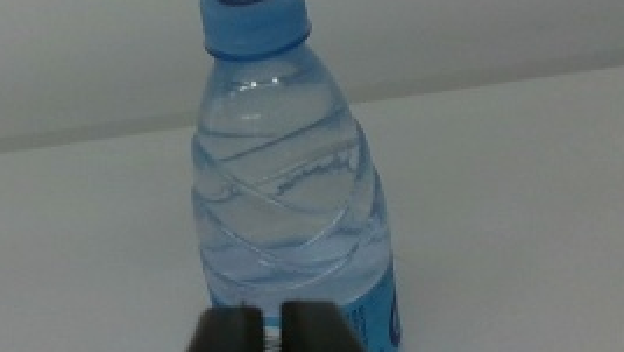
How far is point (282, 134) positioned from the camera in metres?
0.31

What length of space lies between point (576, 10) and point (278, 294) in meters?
0.34

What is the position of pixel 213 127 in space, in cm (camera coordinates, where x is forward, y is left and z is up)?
(31.8, 3.0, 1.5)

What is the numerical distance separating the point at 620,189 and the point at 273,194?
21.8 cm

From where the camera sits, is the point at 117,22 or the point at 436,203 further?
the point at 117,22

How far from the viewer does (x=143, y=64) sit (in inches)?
24.13

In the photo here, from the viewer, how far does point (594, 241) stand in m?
0.45

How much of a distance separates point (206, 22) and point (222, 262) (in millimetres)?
80

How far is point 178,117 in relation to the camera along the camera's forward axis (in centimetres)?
63.3

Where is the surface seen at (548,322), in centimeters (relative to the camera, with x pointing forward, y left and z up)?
(41.0, -8.9, -5.5)

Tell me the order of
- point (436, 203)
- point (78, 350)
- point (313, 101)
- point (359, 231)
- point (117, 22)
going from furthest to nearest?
point (117, 22), point (436, 203), point (78, 350), point (359, 231), point (313, 101)

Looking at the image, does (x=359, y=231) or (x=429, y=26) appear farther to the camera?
(x=429, y=26)

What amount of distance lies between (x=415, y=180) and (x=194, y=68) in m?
0.18

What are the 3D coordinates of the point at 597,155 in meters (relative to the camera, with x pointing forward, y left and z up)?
(0.504, -0.132, 0.010)

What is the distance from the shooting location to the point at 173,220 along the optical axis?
51.0cm

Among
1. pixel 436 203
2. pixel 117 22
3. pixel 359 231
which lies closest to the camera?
pixel 359 231

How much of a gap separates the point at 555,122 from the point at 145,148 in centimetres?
21.5

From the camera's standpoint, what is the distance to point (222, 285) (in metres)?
0.34

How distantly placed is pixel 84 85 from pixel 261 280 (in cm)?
32.2

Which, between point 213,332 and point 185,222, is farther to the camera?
point 185,222

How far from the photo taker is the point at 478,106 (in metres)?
0.56

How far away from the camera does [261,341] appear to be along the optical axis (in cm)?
10.7

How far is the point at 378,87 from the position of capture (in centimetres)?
62.8
